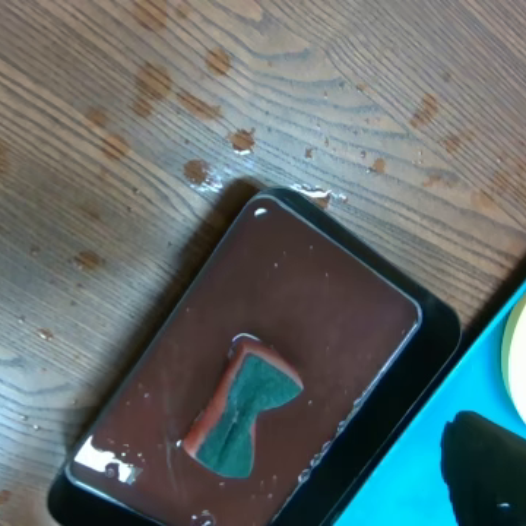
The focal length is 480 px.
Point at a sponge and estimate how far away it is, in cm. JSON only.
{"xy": [260, 385], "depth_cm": 32.8}
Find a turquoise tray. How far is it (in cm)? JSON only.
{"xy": [403, 498], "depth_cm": 40.2}
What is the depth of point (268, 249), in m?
0.334
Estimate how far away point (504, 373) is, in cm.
38.3
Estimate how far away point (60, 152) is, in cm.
30.3
